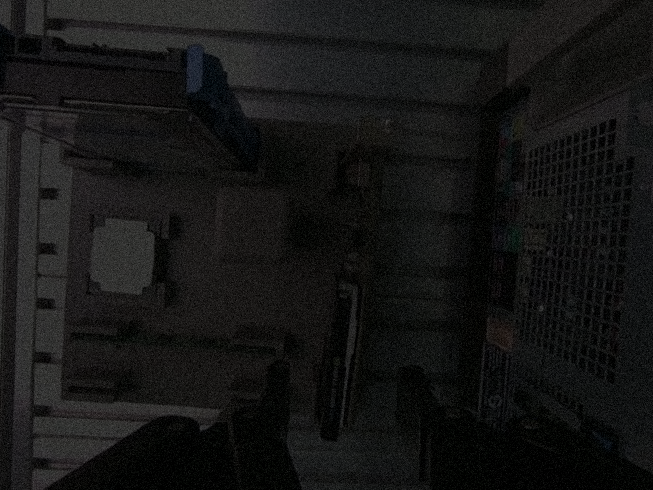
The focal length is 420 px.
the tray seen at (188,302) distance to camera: 297 mm
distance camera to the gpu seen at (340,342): 226 mm
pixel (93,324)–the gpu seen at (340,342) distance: 170 mm
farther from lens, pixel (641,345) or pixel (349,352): pixel (349,352)
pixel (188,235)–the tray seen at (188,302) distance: 48 mm
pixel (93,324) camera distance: 275 mm
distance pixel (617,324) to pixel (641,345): 14 mm
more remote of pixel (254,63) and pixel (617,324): pixel (254,63)
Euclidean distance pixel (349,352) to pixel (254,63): 213 mm
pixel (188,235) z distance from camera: 295 mm
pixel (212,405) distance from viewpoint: 297 mm
